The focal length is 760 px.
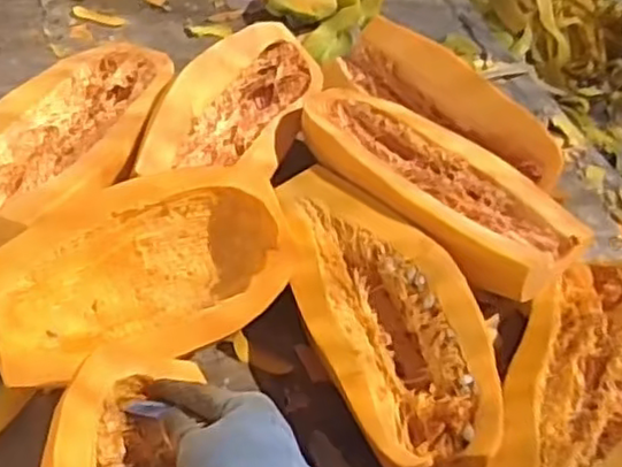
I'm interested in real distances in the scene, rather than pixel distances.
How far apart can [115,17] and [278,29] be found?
8.26 inches

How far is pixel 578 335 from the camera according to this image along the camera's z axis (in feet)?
2.045

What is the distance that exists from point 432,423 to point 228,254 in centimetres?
20.2

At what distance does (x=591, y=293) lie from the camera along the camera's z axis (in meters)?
0.656

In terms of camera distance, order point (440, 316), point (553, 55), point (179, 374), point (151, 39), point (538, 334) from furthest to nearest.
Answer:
1. point (553, 55)
2. point (151, 39)
3. point (538, 334)
4. point (440, 316)
5. point (179, 374)

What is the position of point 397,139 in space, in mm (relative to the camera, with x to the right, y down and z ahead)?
(76, -85, 716)

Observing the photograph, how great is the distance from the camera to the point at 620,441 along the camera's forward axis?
1.791 feet

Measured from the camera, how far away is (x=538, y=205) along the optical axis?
674mm

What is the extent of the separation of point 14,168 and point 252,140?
0.213 meters

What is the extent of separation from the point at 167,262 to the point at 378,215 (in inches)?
6.95

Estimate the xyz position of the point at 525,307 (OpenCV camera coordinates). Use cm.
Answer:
(17.7, 6.3, 66.7)

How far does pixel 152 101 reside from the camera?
64.6cm

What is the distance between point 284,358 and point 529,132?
314mm

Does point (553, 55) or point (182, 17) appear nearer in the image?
point (182, 17)

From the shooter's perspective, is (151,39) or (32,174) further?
(151,39)

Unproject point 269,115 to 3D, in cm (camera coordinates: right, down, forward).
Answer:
(-4.0, -10.9, 71.1)

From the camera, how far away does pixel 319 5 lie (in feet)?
2.866

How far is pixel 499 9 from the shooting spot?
3.584ft

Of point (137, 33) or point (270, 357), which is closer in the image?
point (270, 357)

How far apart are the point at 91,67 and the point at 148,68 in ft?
0.178

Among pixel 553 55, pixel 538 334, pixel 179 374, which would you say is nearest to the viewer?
pixel 179 374

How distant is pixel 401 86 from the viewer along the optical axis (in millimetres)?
766

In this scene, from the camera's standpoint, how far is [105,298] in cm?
57.4
